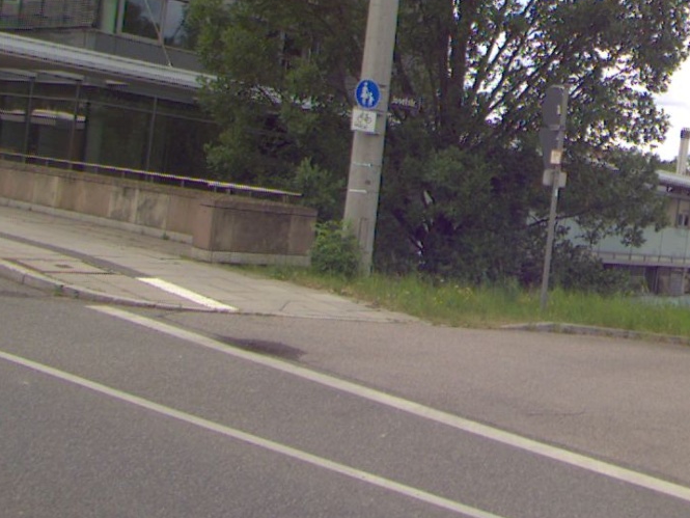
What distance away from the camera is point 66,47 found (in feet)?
85.3

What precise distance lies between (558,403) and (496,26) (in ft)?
35.7

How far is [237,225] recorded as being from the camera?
1580 centimetres

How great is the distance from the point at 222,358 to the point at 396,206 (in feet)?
35.7

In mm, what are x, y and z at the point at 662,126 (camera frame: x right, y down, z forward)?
(6401, -2589, 19989)

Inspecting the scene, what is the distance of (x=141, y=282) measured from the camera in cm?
1311

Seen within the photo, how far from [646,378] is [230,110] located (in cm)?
1246

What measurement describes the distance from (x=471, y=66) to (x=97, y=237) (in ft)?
22.1

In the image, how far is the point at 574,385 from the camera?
976 centimetres

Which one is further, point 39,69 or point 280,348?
point 39,69

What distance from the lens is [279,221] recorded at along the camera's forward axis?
16249 mm

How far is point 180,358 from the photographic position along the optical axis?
921 cm

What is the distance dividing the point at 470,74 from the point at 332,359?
882 cm

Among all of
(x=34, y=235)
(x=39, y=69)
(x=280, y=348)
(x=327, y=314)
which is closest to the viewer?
(x=280, y=348)

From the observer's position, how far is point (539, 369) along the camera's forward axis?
34.4 ft

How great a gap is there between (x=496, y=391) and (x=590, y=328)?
5.37 meters

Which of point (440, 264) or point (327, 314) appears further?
point (440, 264)

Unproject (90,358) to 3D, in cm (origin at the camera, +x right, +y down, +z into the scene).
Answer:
(-194, 75, 881)

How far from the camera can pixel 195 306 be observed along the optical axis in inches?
473

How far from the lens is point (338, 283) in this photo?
47.7 feet

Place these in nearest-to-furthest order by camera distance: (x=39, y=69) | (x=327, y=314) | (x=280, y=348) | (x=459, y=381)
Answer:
(x=459, y=381) < (x=280, y=348) < (x=327, y=314) < (x=39, y=69)

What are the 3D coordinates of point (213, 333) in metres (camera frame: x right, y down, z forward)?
(-1.24, 0.71, 10.76)

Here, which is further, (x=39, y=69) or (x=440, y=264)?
(x=39, y=69)
